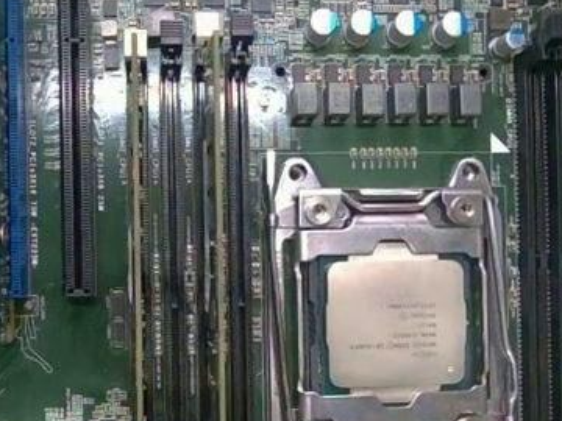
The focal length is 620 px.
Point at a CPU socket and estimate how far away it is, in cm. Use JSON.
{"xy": [391, 359], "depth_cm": 18.8}
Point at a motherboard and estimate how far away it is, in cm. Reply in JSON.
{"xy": [113, 198], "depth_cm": 19.0}
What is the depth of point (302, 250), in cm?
18.8
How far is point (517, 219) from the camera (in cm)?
19.8
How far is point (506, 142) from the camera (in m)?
0.198
